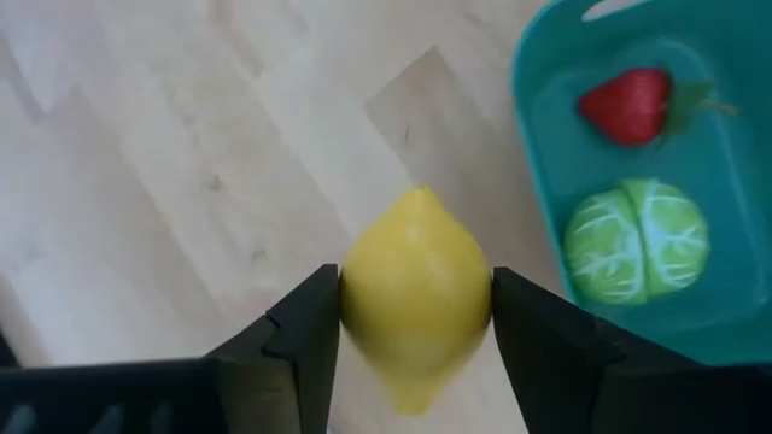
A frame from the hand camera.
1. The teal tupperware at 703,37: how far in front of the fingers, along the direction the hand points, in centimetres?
8.3
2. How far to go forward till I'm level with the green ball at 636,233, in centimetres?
3.7
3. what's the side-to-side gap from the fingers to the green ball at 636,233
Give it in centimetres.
right by 8.1
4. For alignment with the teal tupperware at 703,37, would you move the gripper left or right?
right
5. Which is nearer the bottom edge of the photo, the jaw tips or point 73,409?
point 73,409
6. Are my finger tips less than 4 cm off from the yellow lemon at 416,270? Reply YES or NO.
YES
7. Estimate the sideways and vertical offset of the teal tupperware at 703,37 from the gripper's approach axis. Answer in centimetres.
right by 12.2; up by 7.2
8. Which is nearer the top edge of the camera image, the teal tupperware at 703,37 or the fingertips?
the teal tupperware at 703,37
